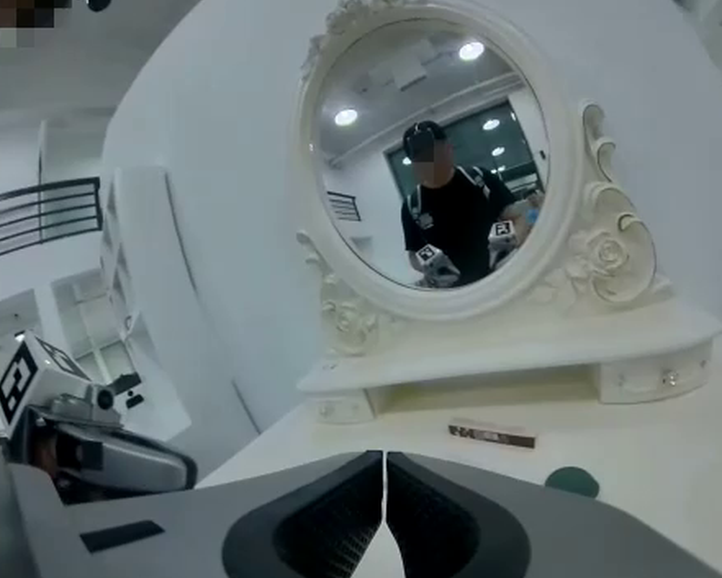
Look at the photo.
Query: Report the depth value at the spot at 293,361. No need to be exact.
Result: The range from the camera to the spot at 293,361 is 0.77 meters.
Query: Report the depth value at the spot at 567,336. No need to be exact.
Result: The range from the camera to the spot at 567,336 is 0.29 meters.
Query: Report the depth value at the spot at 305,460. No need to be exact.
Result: The range from the camera to the spot at 305,460 is 0.38 meters.
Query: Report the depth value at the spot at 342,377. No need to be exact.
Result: The range from the camera to the spot at 342,377 is 0.48 meters.
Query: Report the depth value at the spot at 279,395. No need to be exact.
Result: The range from the camera to the spot at 279,395 is 0.86 meters.
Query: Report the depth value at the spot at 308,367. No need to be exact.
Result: The range from the camera to the spot at 308,367 is 0.74 meters.
